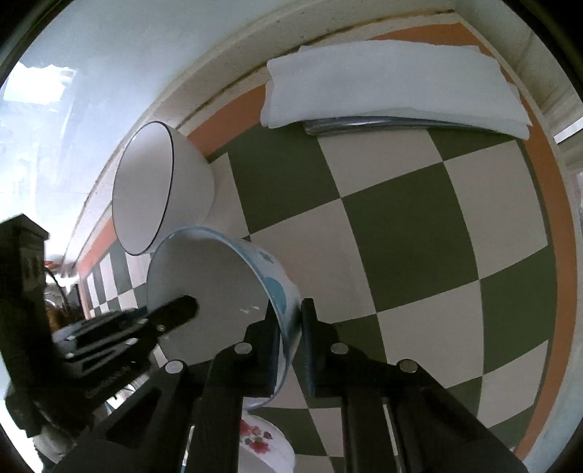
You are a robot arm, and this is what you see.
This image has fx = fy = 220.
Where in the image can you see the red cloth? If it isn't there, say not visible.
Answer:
not visible
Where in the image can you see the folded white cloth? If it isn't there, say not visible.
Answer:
x=394, y=87
